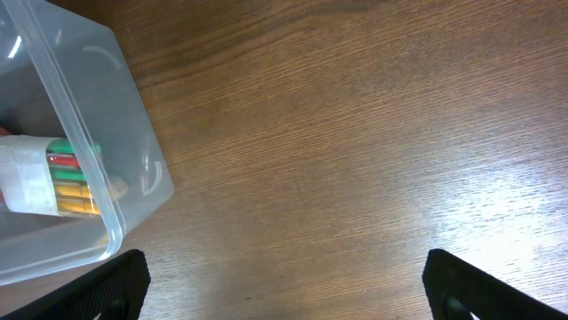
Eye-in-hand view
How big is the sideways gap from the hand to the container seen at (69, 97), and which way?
Left 13.1 cm

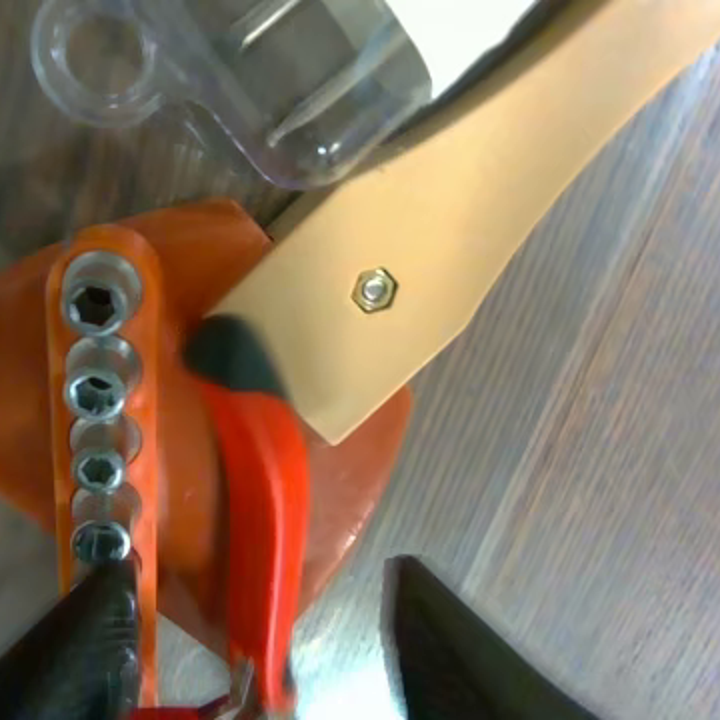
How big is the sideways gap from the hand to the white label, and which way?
Right 2.9 cm

